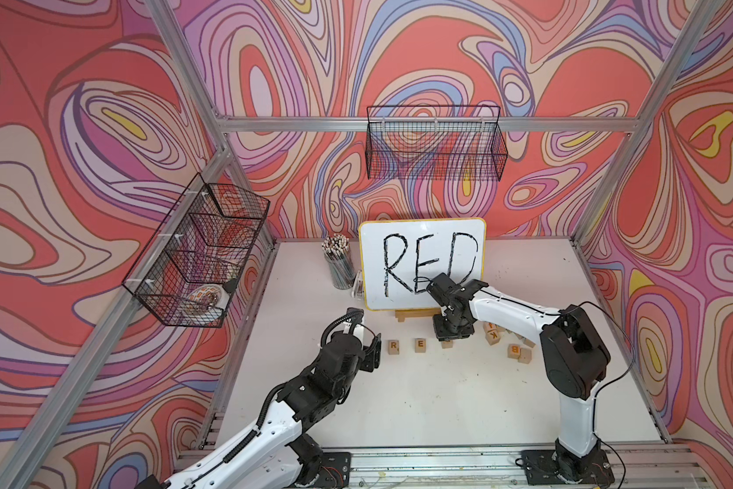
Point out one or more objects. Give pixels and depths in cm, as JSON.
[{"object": "wooden block letter R", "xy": [393, 347], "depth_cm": 91.8}, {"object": "aluminium base rail", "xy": [325, 482], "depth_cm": 72.9}, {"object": "cup of pencils", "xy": [336, 249], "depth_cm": 94.7}]
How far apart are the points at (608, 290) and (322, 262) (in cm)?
95.1
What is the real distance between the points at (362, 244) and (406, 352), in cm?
33.7
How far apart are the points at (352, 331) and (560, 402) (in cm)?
42.0
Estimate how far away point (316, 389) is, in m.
0.591
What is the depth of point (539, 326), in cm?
53.4
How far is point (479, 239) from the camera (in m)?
0.890
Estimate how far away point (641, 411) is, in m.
0.844
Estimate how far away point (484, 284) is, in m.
0.688
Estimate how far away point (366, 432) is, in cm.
82.1
